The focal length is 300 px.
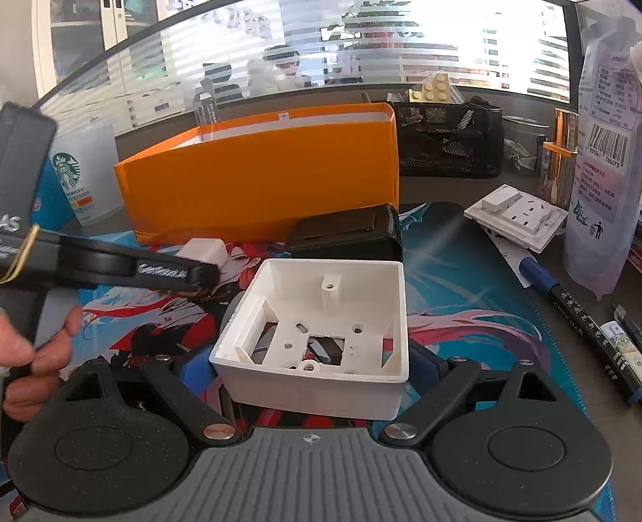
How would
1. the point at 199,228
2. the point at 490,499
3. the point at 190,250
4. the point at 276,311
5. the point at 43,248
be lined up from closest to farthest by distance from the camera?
the point at 490,499 → the point at 43,248 → the point at 276,311 → the point at 190,250 → the point at 199,228

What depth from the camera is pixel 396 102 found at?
41.5 cm

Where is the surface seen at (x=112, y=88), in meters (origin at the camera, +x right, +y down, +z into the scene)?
(-0.465, -0.395, 0.496)

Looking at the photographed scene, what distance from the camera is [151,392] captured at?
73mm

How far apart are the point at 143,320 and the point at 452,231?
0.274 m

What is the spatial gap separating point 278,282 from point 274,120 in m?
0.314

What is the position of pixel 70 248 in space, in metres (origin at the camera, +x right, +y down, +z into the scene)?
(-0.106, -0.006, 0.099)

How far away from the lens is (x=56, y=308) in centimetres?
11.4

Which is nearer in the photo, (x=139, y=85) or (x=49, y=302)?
(x=49, y=302)

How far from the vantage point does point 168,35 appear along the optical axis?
1.398ft

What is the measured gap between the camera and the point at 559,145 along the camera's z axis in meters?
0.217

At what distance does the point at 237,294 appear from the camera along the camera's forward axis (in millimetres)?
223

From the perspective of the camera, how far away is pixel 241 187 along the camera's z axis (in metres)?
0.250

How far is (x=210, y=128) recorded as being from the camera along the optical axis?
16.35 inches

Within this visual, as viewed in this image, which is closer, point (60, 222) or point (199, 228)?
point (199, 228)

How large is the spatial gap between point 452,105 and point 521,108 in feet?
0.577

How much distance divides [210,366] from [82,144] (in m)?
0.495

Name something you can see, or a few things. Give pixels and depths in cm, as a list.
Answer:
- black case (349, 235): 20.5 cm
- white wall box (321, 337): 15.3 cm
